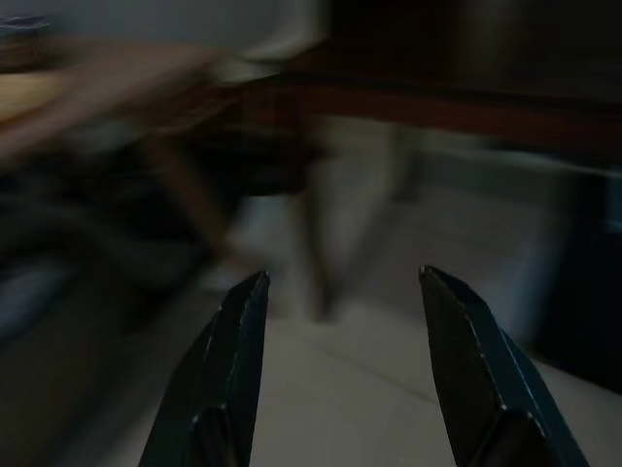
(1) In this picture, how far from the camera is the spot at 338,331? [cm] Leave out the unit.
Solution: 94.1
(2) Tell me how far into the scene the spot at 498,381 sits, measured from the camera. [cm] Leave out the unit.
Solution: 6.9
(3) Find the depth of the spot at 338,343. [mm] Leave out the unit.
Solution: 914
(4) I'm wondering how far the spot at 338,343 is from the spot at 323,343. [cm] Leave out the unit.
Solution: 3.6
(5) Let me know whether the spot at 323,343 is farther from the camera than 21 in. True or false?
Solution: True
